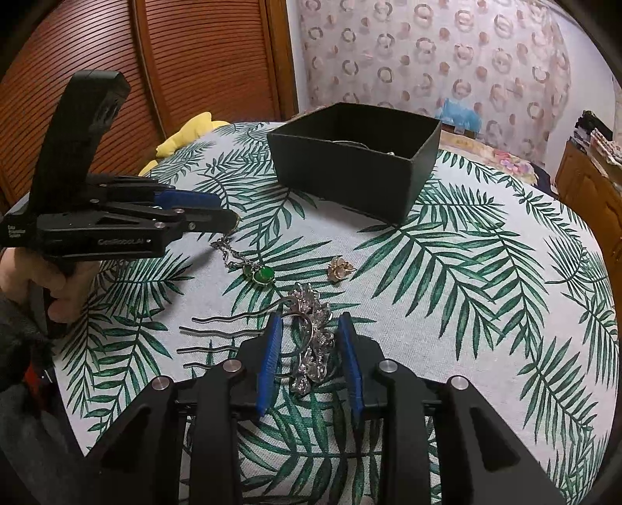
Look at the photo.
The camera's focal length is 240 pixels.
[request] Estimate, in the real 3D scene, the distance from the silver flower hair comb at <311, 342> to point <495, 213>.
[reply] 0.205 meters
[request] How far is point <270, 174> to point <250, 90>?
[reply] 1.112 meters
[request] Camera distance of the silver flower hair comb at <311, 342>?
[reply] 0.115 meters
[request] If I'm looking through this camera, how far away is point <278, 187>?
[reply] 0.229 meters
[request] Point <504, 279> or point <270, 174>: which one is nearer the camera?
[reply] Point <504, 279>
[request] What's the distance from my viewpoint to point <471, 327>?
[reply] 0.116 meters
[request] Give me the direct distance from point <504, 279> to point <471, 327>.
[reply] 0.054 meters
